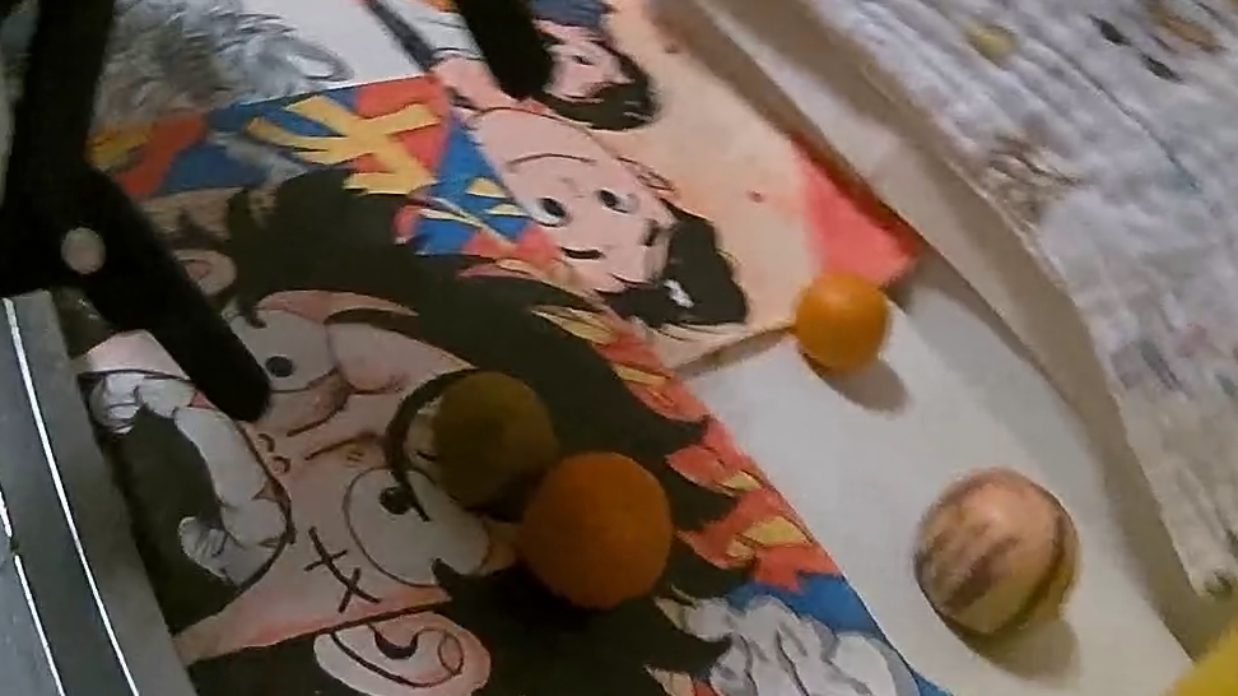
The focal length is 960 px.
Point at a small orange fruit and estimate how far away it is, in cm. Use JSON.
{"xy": [839, 323], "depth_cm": 31.2}
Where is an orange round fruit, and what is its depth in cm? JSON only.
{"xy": [597, 527], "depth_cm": 20.1}
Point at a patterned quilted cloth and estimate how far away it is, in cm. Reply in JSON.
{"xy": [1205, 52], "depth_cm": 25.2}
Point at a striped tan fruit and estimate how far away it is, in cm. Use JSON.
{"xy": [992, 552], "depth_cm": 25.7}
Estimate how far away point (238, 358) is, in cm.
15.9
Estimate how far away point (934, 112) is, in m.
0.323
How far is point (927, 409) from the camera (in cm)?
34.3
